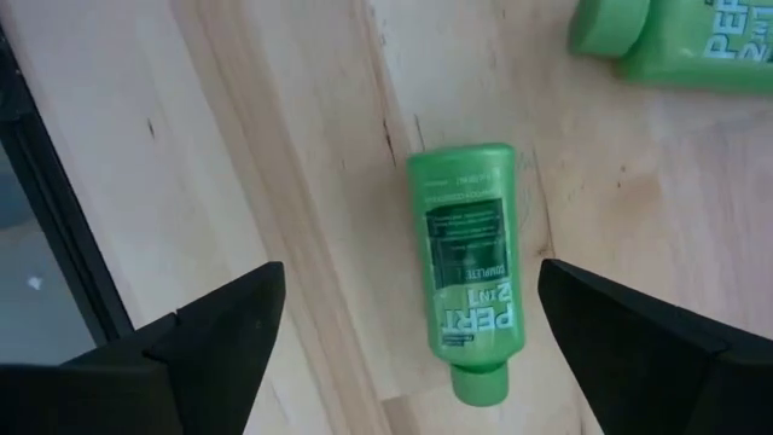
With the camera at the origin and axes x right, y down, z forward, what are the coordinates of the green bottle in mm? 28, 18, 134
